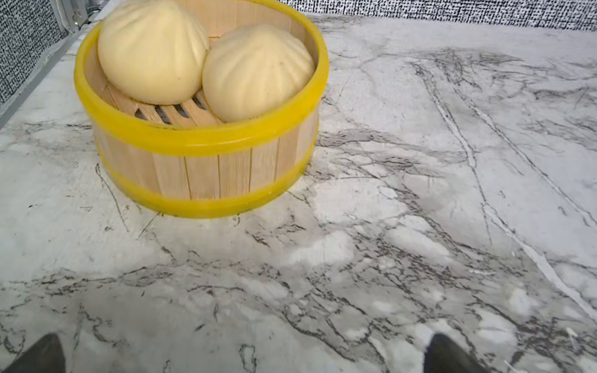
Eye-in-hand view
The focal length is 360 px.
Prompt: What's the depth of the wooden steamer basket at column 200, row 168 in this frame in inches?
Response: It's 7.5 inches away.

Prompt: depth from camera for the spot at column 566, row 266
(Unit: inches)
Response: About 9.3 inches from the camera.

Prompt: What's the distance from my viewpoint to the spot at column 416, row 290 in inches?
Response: It's roughly 8.5 inches from the lens.

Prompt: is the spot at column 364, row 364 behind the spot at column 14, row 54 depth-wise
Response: No.

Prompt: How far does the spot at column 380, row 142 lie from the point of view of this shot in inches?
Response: 11.1 inches.

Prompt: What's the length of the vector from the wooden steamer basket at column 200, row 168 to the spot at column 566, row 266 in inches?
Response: Just about 8.3 inches.

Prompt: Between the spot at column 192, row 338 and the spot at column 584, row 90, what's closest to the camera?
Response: The closer one is the spot at column 192, row 338.

